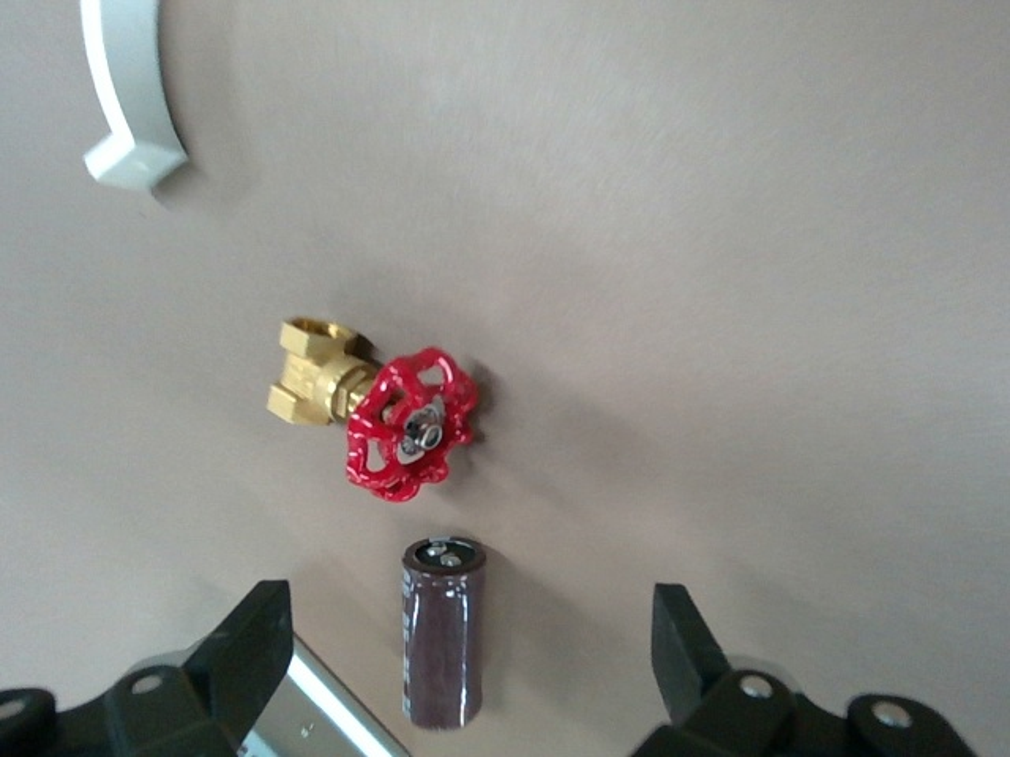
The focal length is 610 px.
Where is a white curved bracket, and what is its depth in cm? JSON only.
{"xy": [122, 87], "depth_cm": 21.9}
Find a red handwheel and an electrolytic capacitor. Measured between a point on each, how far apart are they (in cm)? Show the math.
Red handwheel: at (385, 415), depth ~ 18.4 cm
Electrolytic capacitor: at (444, 655), depth ~ 21.3 cm
Offset in the image plane ~ 8.7 cm
Depth offset = 21.3 - 18.4 = 2.9 cm
Distance = sqrt(offset in the image plane**2 + depth offset**2) = sqrt(8.7**2 + 2.9**2) = 9.2 cm
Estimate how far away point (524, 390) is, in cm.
21.2
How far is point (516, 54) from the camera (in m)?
0.194
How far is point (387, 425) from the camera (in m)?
0.180
